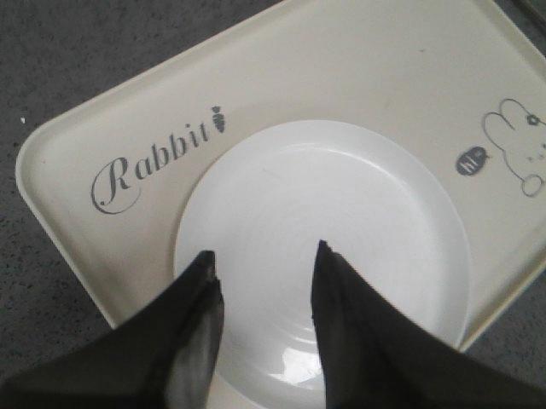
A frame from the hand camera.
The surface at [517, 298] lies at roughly 11.4 in from the camera.
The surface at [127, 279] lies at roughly 9.6 in from the camera.
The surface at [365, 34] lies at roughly 13.1 in from the camera.
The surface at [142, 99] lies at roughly 11.0 in from the camera.
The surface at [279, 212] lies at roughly 10.7 in from the camera.
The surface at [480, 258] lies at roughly 11.5 in from the camera.
